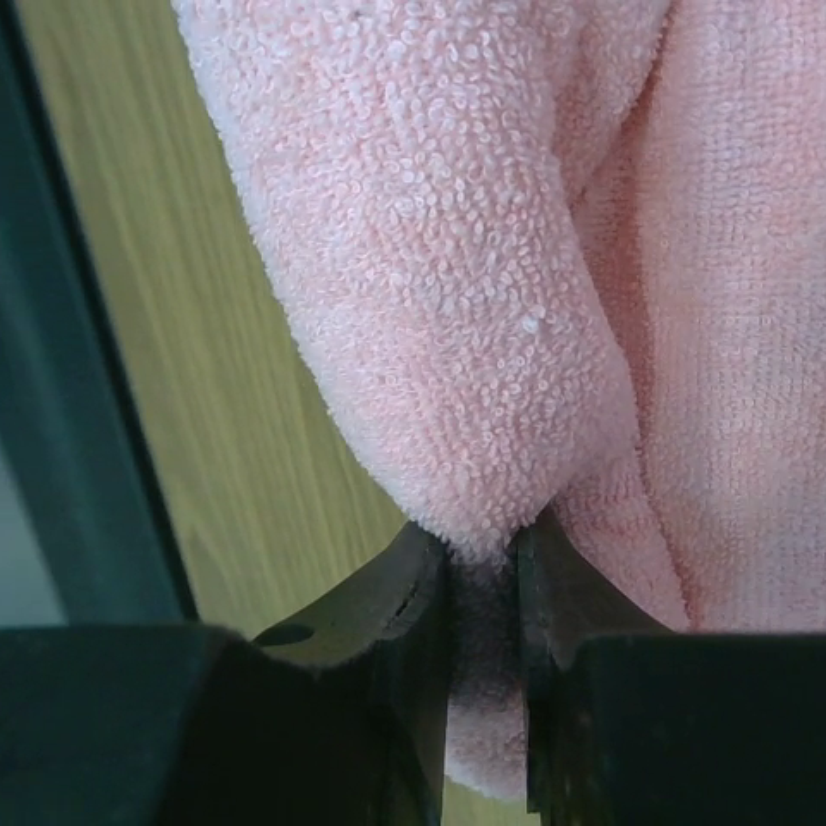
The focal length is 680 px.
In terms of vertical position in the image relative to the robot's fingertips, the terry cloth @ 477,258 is further up.
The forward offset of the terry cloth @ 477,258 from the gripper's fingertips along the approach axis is 0.7 centimeters.
